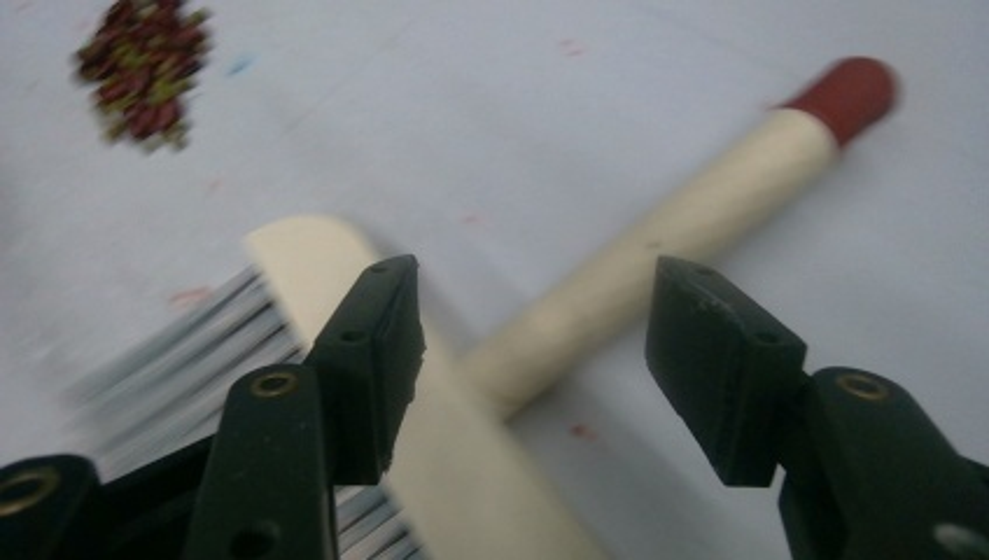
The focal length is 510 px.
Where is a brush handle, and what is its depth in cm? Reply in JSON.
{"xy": [761, 173], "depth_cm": 15.0}
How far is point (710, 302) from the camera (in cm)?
8.2
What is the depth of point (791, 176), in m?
0.151
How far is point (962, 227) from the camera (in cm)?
15.0
